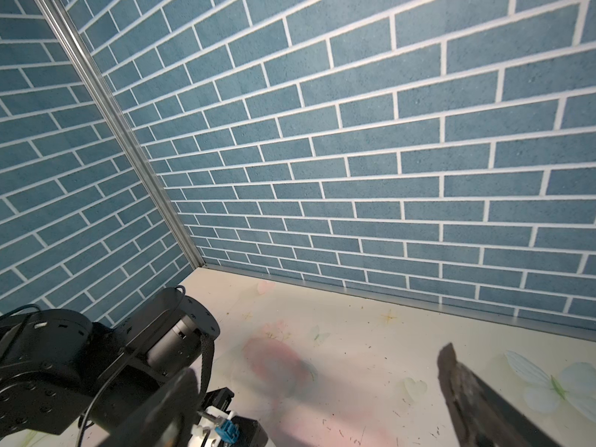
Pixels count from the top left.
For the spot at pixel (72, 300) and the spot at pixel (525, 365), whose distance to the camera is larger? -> the spot at pixel (72, 300)
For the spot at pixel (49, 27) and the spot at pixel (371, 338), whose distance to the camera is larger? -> the spot at pixel (49, 27)
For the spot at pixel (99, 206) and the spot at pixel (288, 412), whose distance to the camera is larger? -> the spot at pixel (99, 206)
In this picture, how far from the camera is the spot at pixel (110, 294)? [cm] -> 71.2 cm
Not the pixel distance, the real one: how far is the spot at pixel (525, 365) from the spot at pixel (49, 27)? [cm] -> 111.9 cm
